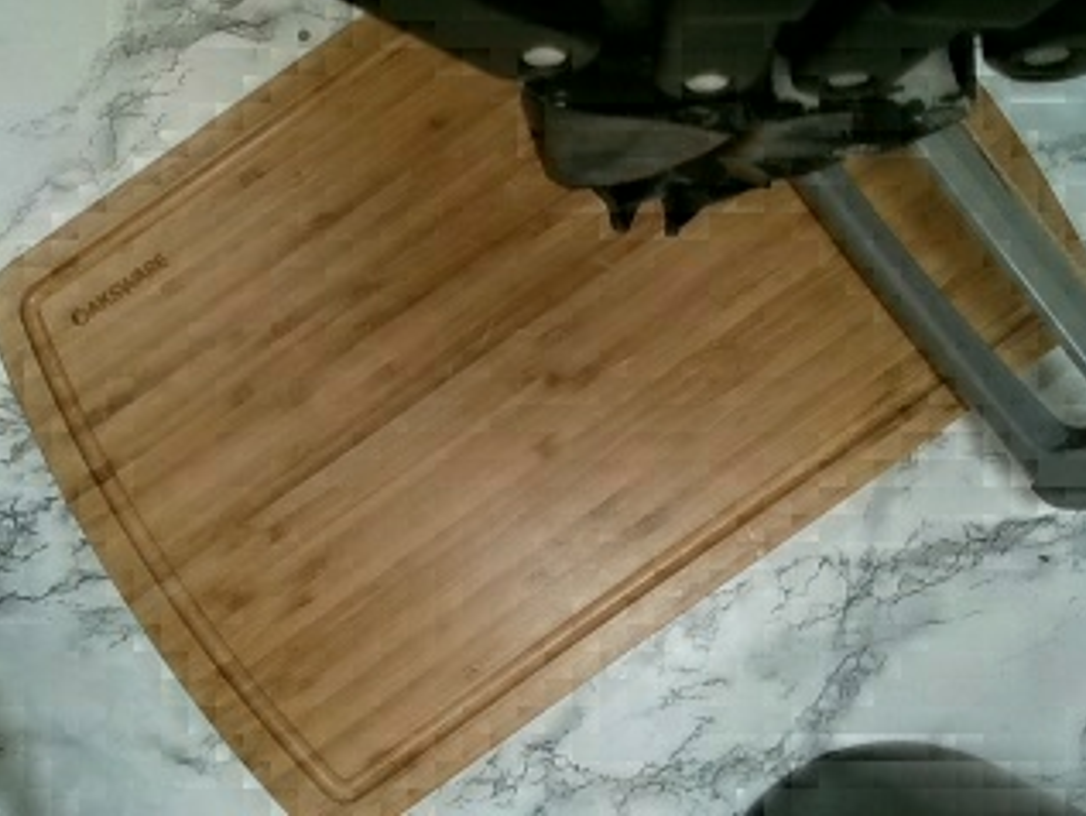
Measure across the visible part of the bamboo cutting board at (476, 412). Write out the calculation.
Real size ≈ 29.2 cm
Edges: (253, 97), (637, 640)
Size in pixels = √((637 - 253)² + (640 - 97)²) = 665 px
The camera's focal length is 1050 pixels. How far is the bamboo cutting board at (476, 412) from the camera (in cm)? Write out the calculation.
Distance = focal length · real size / size in pixels = 1050 · 29.2 / 665 = 46.1 cm
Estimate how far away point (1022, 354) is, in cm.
43.6
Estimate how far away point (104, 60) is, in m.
0.49
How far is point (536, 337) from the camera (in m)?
0.45
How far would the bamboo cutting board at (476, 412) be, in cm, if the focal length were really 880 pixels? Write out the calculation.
Distance = focal length · real size / size in pixels = 880 · 29.2 / 665 = 38.6 cm
